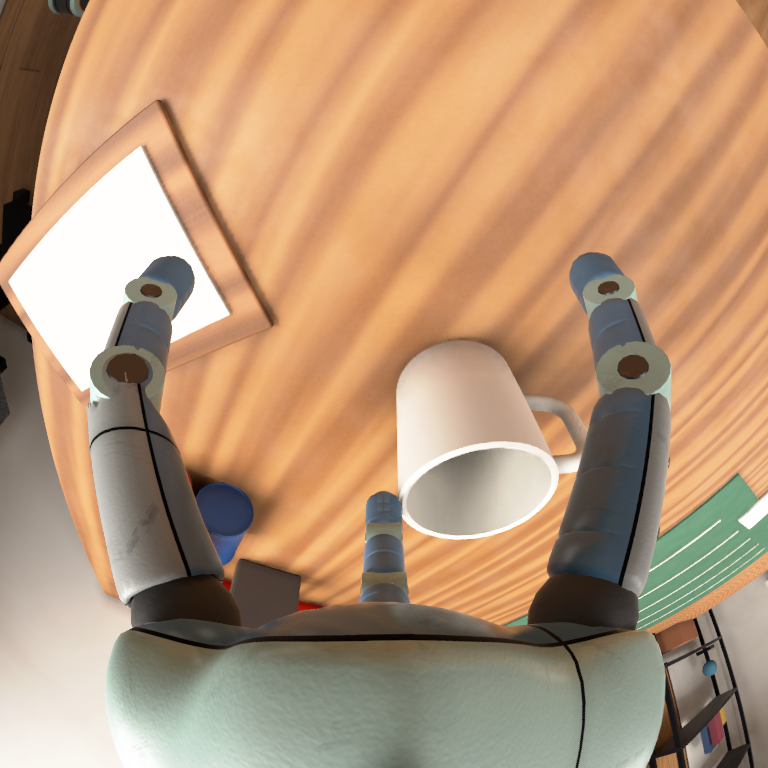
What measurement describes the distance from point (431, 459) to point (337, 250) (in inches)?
4.89

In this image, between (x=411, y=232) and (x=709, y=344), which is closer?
(x=411, y=232)

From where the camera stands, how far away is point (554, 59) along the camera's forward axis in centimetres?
12.6

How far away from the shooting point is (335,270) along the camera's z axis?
20.5cm

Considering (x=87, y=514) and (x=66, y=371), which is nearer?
(x=66, y=371)

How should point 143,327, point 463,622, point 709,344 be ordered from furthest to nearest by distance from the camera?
point 709,344 > point 143,327 > point 463,622

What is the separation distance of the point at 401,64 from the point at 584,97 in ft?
0.332

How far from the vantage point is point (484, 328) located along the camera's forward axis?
0.750 ft

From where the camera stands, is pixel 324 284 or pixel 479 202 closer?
pixel 479 202

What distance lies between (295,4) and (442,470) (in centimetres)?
29.5

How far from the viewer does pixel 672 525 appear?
0.428 meters

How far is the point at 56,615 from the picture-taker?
21.03 inches

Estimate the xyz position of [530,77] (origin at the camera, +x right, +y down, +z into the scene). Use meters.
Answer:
(0.077, -0.160, 0.135)

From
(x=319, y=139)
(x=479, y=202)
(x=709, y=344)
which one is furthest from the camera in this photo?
(x=709, y=344)

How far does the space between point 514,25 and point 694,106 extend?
13.0 centimetres

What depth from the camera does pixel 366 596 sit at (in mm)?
118

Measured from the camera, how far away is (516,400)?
0.188 m

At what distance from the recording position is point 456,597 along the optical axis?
512 millimetres

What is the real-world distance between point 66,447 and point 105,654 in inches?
28.62

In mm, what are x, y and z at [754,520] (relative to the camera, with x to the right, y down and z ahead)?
(816, 301, 476)

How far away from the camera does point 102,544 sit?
0.456 m

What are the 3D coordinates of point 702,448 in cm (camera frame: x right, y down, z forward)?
(37.4, 7.6, 31.6)

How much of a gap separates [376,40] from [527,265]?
154mm
